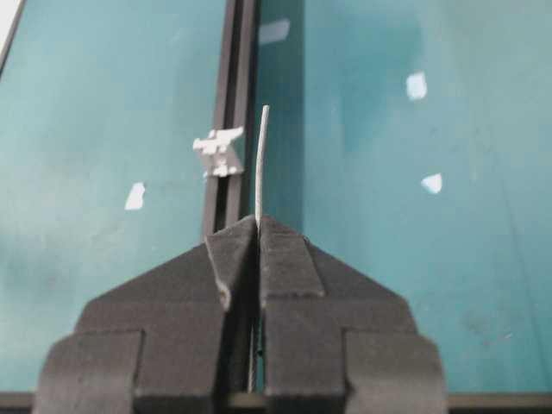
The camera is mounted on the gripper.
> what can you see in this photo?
there's a black gripper, a thin pale wire, a dark rail with a small whitish fitting on it, and a few white scraps on a teal surface.
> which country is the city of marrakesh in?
marrakesh is in morocco.
> Quick one: depth of the point at column 418, row 47? A rough figure will do.
It's about 14 in away.
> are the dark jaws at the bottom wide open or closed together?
closed together
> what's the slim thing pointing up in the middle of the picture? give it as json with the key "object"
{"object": "thin pale wire"}
> Hey, which is nearer the camera, the point at column 291, row 299 or the point at column 373, row 161?
The nearer one is the point at column 291, row 299.
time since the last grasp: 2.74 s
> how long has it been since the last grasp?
it's been 2.74 s since the last grasp.
> Compute the depth of the fitting at pixel column 219, row 150 in camera coordinates. A rough figure will do.
It's about 11 in away.
